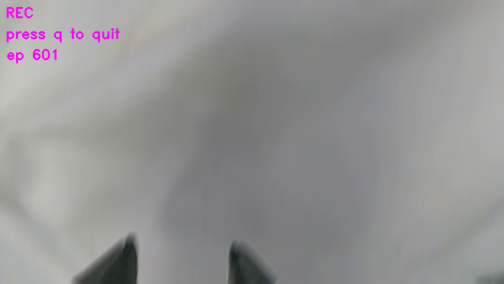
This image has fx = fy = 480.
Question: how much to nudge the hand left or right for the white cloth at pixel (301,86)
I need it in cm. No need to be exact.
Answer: Right 4 cm

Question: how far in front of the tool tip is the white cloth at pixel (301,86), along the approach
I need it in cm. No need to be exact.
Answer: 6 cm

